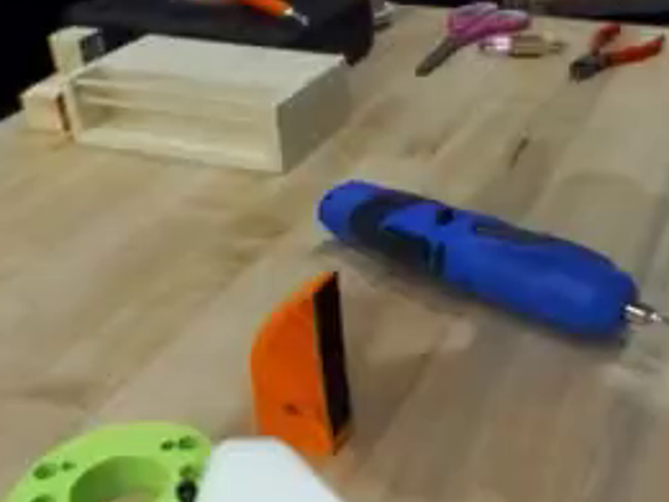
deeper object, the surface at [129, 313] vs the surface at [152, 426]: The surface at [129, 313]
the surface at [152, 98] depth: 72.2 cm
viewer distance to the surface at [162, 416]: 45.2 cm
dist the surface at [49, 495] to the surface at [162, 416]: 7.8 cm
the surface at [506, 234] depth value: 49.3 cm
